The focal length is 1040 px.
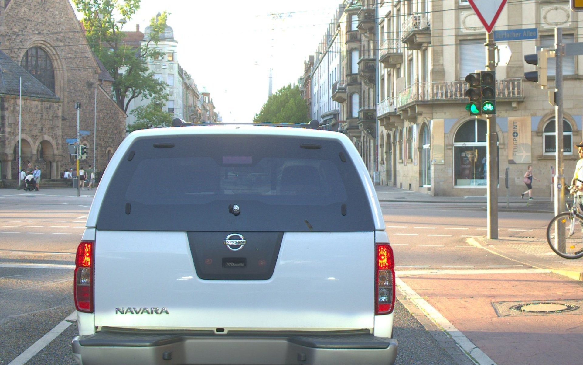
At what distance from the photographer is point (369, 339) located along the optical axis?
555 centimetres

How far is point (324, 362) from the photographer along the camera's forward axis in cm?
541

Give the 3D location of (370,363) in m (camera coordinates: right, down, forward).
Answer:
(0.42, 0.95, 5.38)

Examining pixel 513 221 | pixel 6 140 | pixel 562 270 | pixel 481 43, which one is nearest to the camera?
pixel 562 270

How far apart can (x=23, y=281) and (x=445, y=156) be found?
39770 mm

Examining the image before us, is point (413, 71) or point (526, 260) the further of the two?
point (413, 71)

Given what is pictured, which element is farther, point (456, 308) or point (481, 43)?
point (481, 43)

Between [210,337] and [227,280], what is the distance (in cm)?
31

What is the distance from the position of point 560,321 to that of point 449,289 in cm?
278

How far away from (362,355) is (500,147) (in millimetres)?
57715

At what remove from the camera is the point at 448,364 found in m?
8.14

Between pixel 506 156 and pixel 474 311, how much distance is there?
4070cm

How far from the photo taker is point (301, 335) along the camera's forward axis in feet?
18.2

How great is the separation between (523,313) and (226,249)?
18.8 feet

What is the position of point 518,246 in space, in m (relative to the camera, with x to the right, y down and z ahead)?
(4.04, 1.19, 18.34)

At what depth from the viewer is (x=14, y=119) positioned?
74.8 metres

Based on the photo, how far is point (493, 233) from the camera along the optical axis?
21.9 meters

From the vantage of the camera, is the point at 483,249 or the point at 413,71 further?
the point at 413,71

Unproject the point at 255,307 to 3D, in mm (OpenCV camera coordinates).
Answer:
(-178, 671, 5494)

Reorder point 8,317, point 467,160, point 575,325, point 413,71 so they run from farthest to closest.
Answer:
point 413,71 > point 467,160 > point 8,317 > point 575,325

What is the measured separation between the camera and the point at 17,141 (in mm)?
74908

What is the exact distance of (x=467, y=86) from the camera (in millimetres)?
50401

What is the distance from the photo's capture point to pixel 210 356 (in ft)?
18.0
